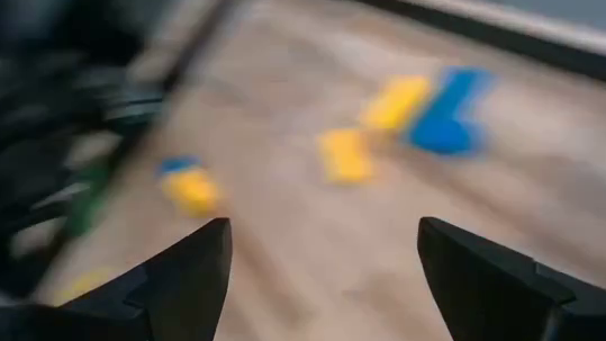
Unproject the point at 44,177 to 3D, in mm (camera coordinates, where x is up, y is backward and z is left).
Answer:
(-8, -419, 304)

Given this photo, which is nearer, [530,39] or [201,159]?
[530,39]

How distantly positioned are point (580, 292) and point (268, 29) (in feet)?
1.859

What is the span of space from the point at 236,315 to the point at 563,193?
1.136ft

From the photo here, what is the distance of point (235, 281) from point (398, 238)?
0.672 ft

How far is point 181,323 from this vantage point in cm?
7.1

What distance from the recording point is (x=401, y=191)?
1.204ft

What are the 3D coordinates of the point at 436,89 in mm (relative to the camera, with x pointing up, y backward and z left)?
(82, -371, -135)

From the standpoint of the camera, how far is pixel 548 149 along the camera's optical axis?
1.022 feet

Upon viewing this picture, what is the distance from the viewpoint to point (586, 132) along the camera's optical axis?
301 millimetres

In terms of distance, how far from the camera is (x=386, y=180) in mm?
380

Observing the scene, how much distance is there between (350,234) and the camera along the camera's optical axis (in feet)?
1.247

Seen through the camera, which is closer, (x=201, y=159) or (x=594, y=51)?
(x=594, y=51)

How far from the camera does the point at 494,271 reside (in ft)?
0.239

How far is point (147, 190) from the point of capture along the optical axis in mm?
592

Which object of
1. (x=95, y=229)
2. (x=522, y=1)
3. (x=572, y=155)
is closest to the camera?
(x=572, y=155)

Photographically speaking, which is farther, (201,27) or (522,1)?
(201,27)

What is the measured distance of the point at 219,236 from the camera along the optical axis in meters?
0.091

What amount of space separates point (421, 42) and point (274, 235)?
0.907 feet

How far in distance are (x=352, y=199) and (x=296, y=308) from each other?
129mm

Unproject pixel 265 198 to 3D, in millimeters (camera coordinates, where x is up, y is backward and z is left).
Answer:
(-35, -456, 47)

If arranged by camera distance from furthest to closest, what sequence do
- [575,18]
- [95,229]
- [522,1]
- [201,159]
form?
1. [95,229]
2. [201,159]
3. [522,1]
4. [575,18]

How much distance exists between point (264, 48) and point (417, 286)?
400mm
